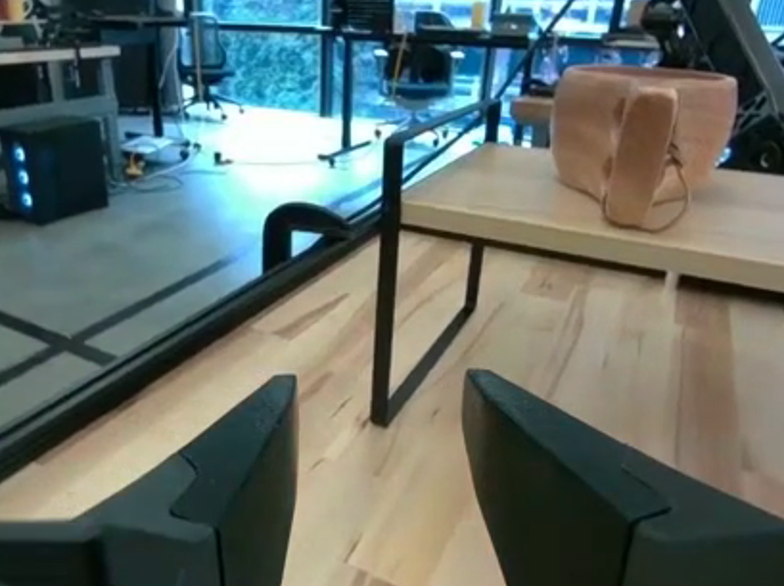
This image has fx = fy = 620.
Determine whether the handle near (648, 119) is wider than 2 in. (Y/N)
N
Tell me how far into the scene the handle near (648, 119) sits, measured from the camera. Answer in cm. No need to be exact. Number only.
27
